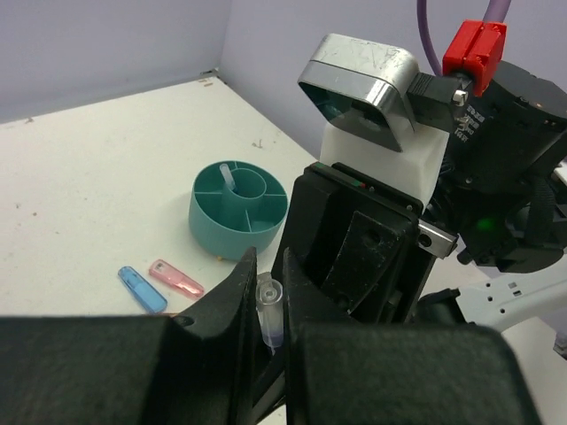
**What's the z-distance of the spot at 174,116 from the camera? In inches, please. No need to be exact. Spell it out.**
twenty-nine inches

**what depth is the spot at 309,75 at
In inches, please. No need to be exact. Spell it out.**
five inches

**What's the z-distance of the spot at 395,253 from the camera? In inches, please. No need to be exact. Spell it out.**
five inches

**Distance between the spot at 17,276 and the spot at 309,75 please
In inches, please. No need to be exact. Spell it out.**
nineteen inches

